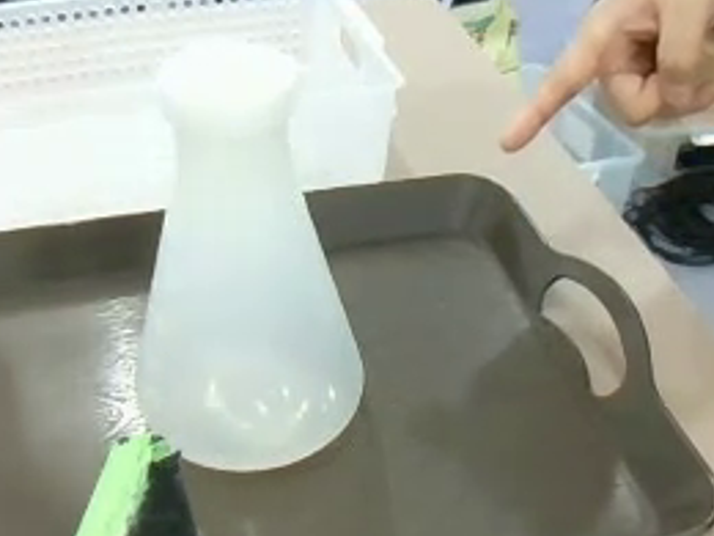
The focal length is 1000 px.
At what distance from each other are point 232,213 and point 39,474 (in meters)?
0.173

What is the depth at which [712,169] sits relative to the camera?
2076 millimetres

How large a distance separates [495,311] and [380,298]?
69 millimetres

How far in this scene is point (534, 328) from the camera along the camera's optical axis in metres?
0.549

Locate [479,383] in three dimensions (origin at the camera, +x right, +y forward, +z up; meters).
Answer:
(0.062, 0.509, -0.059)

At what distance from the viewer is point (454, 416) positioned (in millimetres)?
488

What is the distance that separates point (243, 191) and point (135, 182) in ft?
0.871

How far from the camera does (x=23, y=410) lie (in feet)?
1.688

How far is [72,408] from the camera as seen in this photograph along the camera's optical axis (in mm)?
514

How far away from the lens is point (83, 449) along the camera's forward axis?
487mm

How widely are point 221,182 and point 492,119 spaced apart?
1.421 ft

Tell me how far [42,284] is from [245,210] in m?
0.254

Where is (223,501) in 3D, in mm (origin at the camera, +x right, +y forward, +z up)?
(-62, 450, -107)

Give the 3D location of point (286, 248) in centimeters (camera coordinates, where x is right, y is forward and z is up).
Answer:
(-3.0, 42.8, 0.8)

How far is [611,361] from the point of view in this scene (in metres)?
0.535

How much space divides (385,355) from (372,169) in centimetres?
19.6

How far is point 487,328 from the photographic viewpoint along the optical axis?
551 mm

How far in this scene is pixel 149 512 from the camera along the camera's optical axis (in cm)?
12.9
